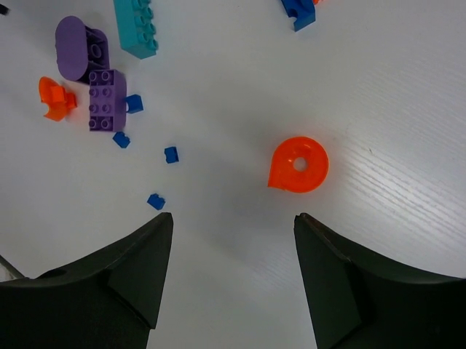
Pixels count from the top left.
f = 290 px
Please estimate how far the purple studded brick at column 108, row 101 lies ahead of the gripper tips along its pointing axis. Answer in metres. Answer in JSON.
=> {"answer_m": 0.169}
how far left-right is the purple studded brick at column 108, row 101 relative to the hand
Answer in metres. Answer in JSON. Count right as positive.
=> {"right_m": -0.128}
